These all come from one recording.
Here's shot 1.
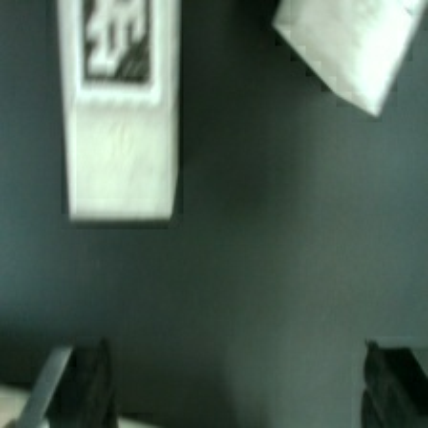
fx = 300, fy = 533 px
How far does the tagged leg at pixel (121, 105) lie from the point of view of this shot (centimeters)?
Looks like 8.6cm.
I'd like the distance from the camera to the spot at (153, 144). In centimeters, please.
It's about 8.8cm away.
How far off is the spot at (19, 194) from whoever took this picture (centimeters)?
Estimated at 11.9cm.
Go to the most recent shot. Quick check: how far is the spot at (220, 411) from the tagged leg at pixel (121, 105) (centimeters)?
Roughly 9.6cm.
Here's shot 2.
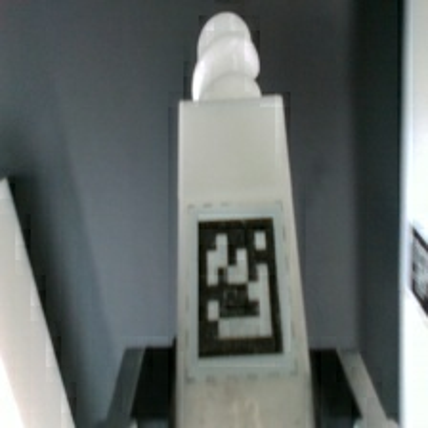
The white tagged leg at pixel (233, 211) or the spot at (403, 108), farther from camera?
My answer is the spot at (403, 108).
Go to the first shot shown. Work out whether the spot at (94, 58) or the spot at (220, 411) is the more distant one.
Farther: the spot at (220, 411)
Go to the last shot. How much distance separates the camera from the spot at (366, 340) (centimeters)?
Estimated at 16.0cm.
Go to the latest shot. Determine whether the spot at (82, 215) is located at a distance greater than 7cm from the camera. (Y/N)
Y
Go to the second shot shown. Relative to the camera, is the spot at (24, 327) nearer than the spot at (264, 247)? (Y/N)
N
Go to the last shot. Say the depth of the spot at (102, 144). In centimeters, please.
14.7cm.
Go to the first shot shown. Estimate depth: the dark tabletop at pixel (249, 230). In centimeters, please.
The camera is 12.8cm from the dark tabletop at pixel (249, 230).
